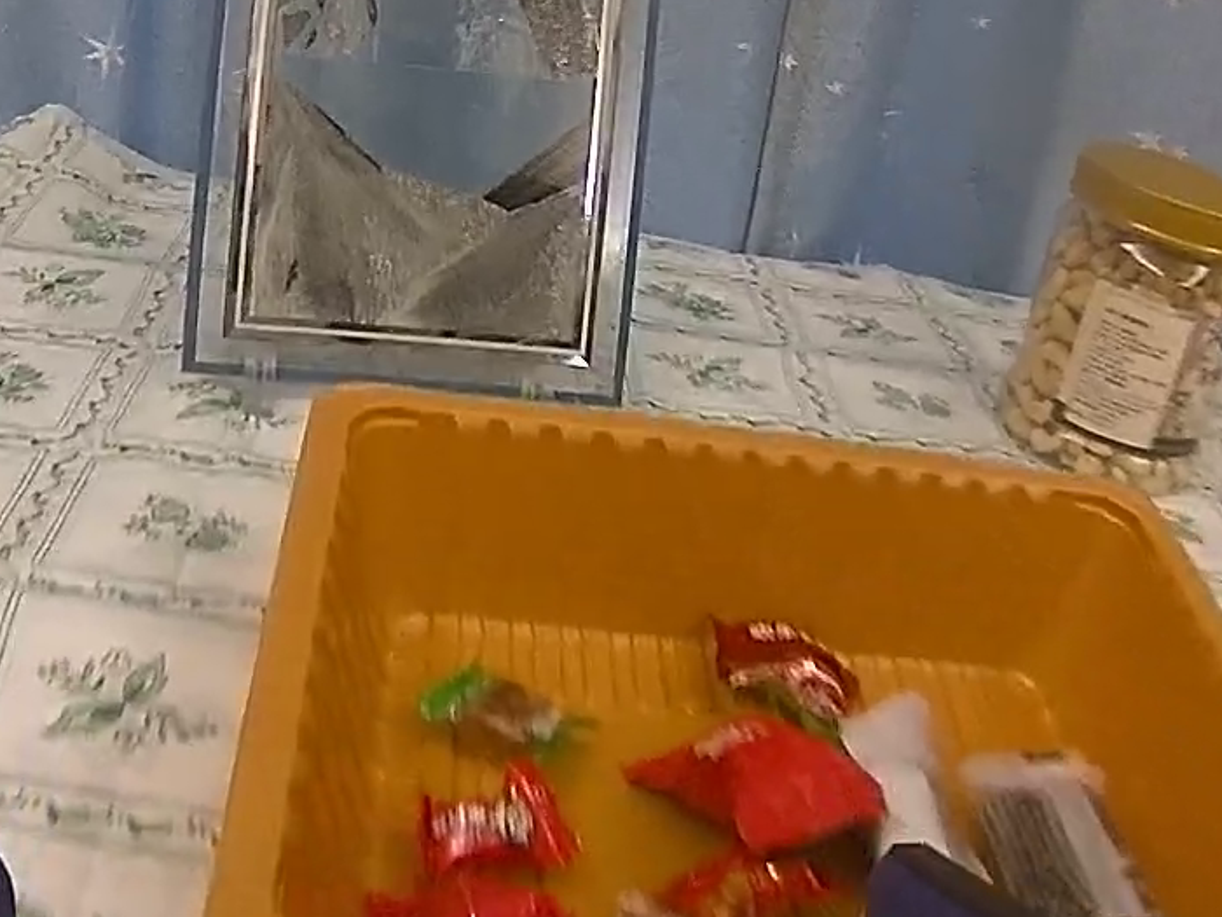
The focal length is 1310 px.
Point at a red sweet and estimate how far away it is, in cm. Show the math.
Pixel: (491, 832)
Opposite edges: (421, 821), (560, 811)
Size in the image = √((560 - 421)² + (821 - 811)²) = 139 px
Real size ≈ 3.5 cm
Depth = focal length · real size / size in the image = 1310 · 3.5 / 139 = 33.0 cm
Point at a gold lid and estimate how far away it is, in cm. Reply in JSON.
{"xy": [1132, 186], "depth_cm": 49.1}
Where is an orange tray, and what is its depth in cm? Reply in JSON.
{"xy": [549, 547], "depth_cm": 39.3}
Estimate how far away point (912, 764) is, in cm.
34.1
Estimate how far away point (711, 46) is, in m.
0.686
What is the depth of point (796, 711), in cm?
36.4
